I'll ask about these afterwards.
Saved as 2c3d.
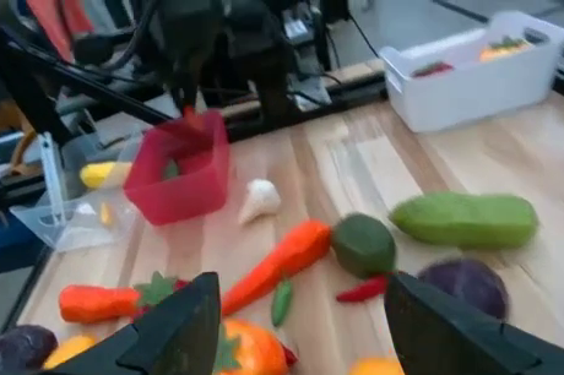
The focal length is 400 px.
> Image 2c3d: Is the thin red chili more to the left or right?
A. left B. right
B.
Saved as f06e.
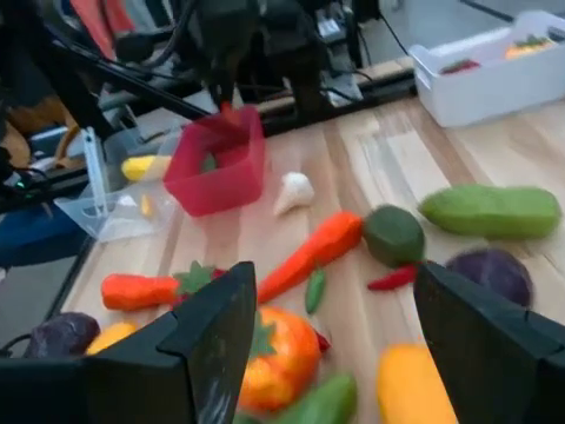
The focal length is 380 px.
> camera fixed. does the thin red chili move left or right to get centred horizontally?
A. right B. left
B.
